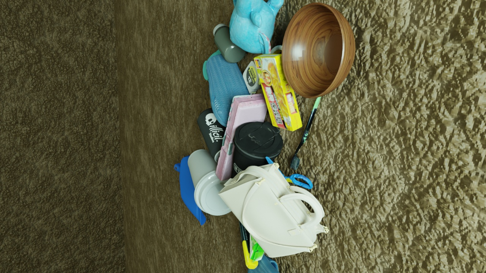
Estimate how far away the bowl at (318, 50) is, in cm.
56.8
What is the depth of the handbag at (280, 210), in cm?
66.0
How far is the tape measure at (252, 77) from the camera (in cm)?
82.2
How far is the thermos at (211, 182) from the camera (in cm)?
99.5
